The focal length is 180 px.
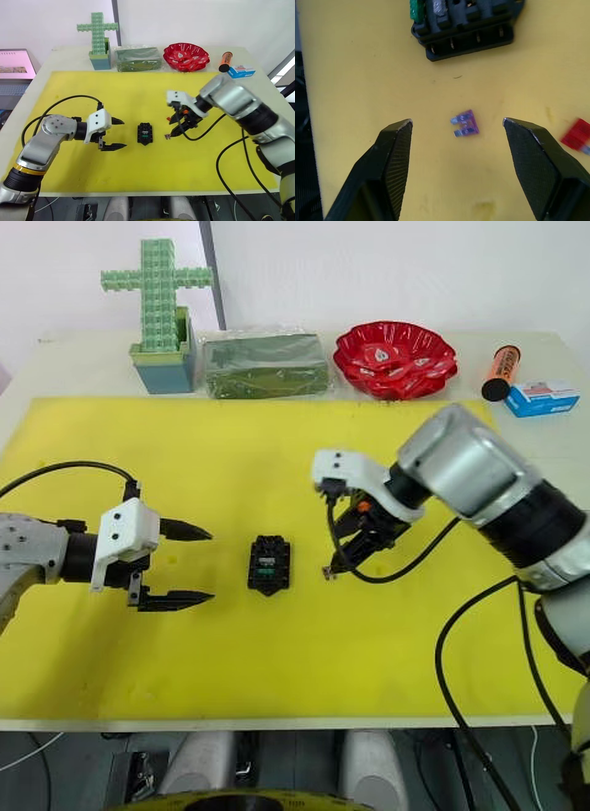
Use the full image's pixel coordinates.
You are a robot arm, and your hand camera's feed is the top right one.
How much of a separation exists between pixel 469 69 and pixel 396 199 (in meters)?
0.099

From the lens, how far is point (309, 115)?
185 mm

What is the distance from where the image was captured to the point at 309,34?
0.597 ft

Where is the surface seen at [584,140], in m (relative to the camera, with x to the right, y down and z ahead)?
(0.089, 0.019, 0.110)

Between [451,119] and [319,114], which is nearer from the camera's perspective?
[451,119]

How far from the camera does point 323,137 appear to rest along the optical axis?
17.9cm

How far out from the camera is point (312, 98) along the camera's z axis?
0.182 meters

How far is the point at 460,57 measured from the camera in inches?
5.33

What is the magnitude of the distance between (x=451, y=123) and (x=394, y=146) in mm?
71

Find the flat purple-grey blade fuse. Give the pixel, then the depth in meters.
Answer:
(466, 124), 0.133 meters

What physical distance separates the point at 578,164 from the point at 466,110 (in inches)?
3.17

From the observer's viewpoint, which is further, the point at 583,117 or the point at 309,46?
the point at 309,46

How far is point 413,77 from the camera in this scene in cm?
14.7

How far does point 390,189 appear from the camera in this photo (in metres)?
0.064

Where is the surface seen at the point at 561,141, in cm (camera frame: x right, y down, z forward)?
(7.8, 2.1, 11.5)

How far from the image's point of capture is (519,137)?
8.9 centimetres

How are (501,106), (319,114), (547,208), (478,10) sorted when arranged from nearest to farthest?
(547,208), (478,10), (501,106), (319,114)

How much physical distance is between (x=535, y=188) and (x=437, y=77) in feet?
0.325
